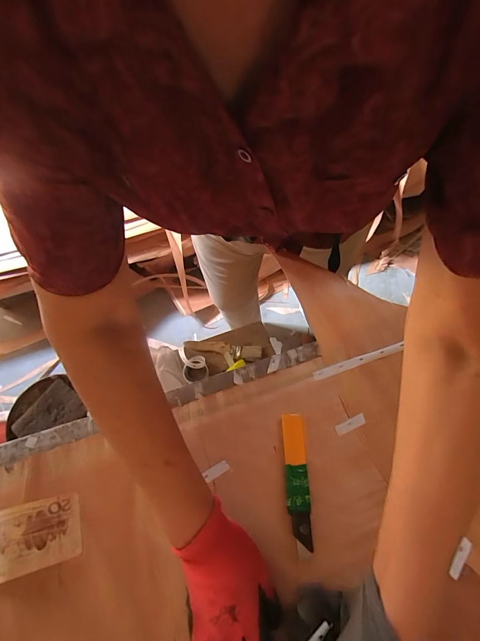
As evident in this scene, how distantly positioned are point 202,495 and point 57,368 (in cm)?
118.8

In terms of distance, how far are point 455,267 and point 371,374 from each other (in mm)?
256

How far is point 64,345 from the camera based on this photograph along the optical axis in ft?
1.020

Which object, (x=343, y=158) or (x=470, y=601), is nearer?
(x=343, y=158)

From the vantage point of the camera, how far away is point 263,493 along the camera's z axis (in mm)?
406

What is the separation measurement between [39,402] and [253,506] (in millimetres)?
478

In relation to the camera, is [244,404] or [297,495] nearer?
[297,495]

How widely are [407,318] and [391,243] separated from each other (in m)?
1.279

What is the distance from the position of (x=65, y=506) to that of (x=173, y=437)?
7.53 inches

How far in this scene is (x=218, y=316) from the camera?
4.631 feet

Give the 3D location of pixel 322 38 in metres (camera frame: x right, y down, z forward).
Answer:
(0.037, -0.127, 0.144)

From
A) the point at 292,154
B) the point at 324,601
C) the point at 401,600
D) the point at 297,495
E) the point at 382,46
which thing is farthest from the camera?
the point at 297,495

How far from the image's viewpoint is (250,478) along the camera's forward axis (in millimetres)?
415

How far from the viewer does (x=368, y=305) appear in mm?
508

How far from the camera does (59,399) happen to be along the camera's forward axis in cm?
62.3

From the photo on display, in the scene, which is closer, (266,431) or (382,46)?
(382,46)

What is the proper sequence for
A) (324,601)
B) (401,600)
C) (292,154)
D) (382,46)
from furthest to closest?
(324,601), (401,600), (292,154), (382,46)

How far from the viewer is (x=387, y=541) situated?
285 millimetres

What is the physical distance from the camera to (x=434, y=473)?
26.7cm

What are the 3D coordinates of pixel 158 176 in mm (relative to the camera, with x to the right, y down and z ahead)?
(-66, -117, 260)

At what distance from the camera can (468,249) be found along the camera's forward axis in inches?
8.41

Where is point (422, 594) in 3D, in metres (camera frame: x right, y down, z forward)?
(0.145, 0.217, 0.253)
